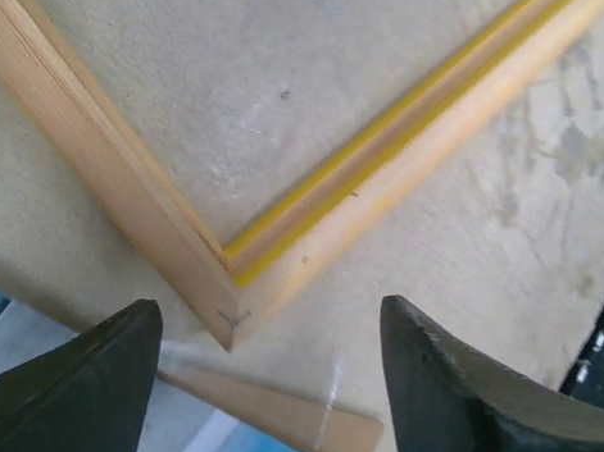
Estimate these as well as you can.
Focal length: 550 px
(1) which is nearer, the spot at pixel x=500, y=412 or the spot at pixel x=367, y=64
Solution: The spot at pixel x=500, y=412 is the nearer one.
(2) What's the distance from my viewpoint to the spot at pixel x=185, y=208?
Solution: Roughly 16.6 cm.
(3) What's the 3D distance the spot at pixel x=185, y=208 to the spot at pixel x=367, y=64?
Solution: They're about 8.2 cm apart.
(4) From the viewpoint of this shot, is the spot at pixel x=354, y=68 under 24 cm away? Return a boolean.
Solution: True
